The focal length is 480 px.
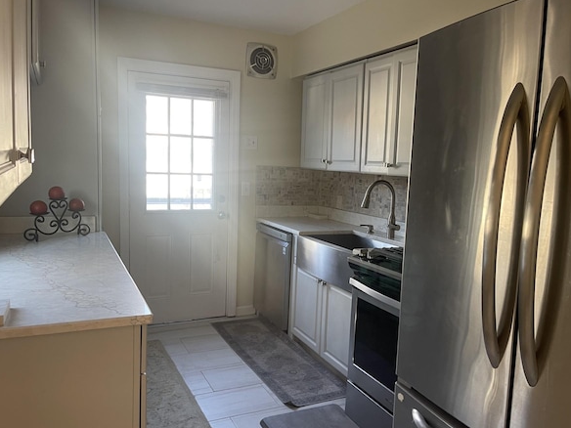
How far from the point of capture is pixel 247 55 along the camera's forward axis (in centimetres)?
395

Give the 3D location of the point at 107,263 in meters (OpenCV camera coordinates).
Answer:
(-0.82, 0.23, 2.21)

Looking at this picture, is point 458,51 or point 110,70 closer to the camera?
point 458,51

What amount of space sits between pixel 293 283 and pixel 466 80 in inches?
96.7

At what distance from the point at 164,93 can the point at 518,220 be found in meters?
3.13

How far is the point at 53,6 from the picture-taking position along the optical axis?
278cm

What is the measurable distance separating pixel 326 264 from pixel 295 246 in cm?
47

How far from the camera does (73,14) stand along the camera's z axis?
2.83 meters

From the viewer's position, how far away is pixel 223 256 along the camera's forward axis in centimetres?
409

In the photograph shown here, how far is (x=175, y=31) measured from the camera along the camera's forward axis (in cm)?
369

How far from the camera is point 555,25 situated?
106cm

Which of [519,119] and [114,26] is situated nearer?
[519,119]

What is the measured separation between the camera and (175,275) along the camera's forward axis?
155 inches

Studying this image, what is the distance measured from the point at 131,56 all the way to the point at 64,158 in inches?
42.6

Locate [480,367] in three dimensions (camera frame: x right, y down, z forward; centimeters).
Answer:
(51, 40, 125)

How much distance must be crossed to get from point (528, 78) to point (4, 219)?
2776 millimetres

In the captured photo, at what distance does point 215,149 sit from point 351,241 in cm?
135

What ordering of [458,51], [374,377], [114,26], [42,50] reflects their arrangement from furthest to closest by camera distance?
[114,26] > [42,50] > [374,377] > [458,51]

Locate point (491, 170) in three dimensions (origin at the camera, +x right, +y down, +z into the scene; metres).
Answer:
(0.51, -0.11, 1.19)

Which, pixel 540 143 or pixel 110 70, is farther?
pixel 110 70

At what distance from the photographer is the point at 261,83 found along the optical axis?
4035mm

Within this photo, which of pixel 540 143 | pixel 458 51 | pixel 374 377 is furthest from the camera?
pixel 374 377

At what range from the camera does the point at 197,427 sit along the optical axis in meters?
2.47
